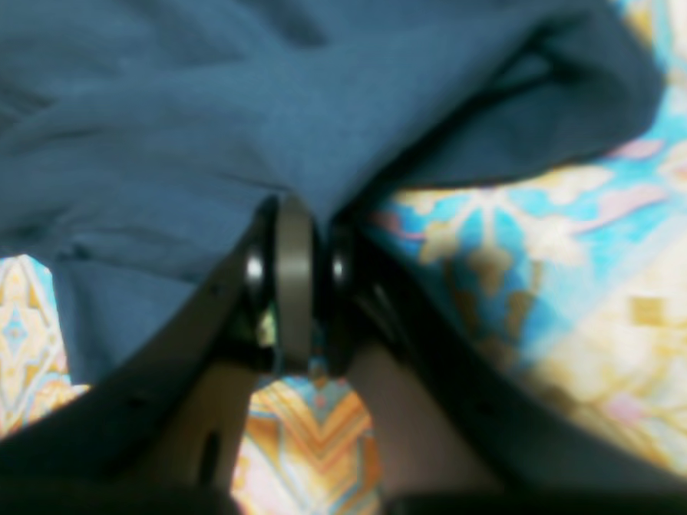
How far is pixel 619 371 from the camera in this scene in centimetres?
12.0

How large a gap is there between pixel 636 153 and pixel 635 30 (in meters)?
0.032

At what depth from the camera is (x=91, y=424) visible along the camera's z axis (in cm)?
5.2

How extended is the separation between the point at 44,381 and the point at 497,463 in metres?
0.294

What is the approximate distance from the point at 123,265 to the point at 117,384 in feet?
0.481

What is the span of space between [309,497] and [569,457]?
0.133 metres

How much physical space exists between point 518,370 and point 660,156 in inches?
2.73

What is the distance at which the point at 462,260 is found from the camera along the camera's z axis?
0.140 metres

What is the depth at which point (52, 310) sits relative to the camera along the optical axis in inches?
9.83

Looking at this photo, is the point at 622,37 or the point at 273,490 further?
the point at 273,490

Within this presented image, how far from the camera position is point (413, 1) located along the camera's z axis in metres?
0.138

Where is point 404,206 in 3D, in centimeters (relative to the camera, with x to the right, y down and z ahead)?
(2.0, -1.8, 14.7)

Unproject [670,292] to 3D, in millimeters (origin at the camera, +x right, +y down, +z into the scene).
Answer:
(84, 9, 116)

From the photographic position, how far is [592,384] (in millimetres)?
122

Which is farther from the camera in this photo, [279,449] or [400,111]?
[279,449]

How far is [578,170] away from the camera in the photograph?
0.124 meters

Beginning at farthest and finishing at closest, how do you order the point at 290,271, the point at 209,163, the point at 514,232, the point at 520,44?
the point at 209,163
the point at 514,232
the point at 520,44
the point at 290,271

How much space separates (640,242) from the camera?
0.390 ft

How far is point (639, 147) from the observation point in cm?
11.9

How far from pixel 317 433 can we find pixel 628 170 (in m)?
0.132

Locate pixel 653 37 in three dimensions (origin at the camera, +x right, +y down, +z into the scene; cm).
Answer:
(8.1, -5.8, 11.7)

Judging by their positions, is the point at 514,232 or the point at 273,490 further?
the point at 273,490

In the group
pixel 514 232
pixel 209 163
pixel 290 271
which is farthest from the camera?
pixel 209 163
